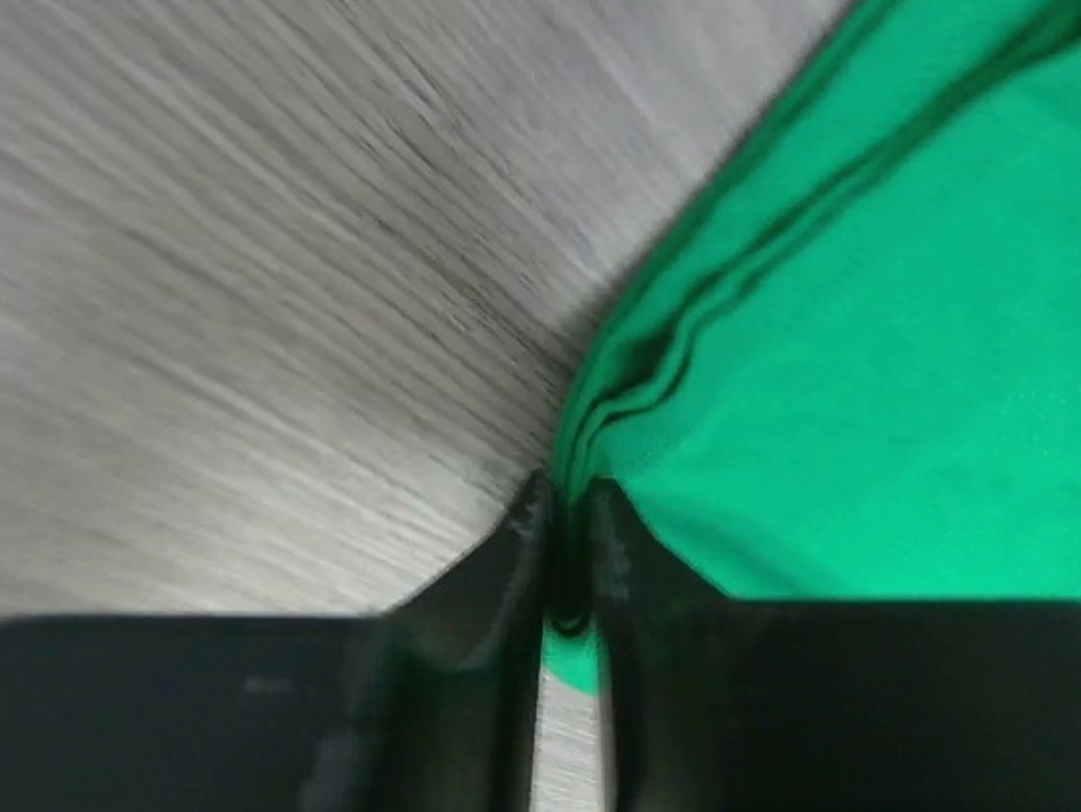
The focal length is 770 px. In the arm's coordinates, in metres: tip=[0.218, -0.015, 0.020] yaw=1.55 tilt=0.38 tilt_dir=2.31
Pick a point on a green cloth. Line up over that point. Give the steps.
Green cloth: at (908, 362)
Going straight down, the gripper lands at: (559, 454)
Offset right in the picture: about 0.076 m
Offset up in the picture: about 0.013 m
Picture right, in the arm's axes = (cos(yaw), sin(yaw)) = (cos(1.55), sin(1.55)) = (0.021, 1.000)
Picture up, in the arm's axes = (-sin(yaw), cos(yaw)) = (-1.000, 0.021)
Move = offset right * picture right + offset up * picture up = 0.076 * (0.021, 1.000) + 0.013 * (-1.000, 0.021) = (-0.011, 0.076) m
Target = tip + move = (0.218, -0.015) + (-0.011, 0.076) = (0.207, 0.061) m
Distance to move = sqrt((-0.011)^2 + 0.076^2) = 0.077 m
Already lined up (within 0.02 m)? 0.077 >= 0.02, so no
